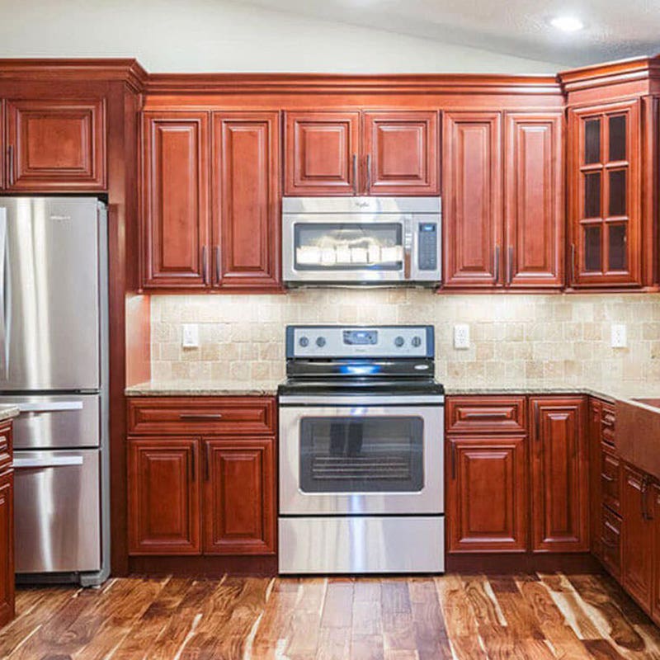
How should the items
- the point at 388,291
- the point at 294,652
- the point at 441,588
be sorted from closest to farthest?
the point at 294,652 → the point at 441,588 → the point at 388,291

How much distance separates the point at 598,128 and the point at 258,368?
2.10m

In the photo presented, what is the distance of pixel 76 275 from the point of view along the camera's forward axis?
3.79 meters

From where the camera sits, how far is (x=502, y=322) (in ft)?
14.9

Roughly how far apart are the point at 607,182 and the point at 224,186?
1.86 m

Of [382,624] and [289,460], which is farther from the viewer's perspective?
[289,460]

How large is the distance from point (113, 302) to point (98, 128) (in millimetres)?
808

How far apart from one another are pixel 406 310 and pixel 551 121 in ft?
3.95

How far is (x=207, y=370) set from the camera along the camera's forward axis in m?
4.54

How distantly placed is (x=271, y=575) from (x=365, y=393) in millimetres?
953

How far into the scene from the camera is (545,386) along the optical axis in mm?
4008

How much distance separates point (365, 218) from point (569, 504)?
5.43 feet

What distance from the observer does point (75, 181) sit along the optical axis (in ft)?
12.9

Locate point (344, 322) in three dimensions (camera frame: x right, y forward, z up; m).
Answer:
(0.08, 4.54, 0.04)

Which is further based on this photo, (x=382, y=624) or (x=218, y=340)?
(x=218, y=340)

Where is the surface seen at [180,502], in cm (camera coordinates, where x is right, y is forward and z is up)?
(-69, 393, -80)

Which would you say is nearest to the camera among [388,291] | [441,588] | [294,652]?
[294,652]

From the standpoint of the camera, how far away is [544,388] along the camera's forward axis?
13.0 feet

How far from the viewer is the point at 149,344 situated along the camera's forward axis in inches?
178

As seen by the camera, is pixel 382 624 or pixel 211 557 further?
pixel 211 557

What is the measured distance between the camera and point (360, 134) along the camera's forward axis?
4188mm

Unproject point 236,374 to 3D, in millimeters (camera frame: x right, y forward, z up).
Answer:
(-500, 4531, -240)

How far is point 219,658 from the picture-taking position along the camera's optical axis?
9.85 ft
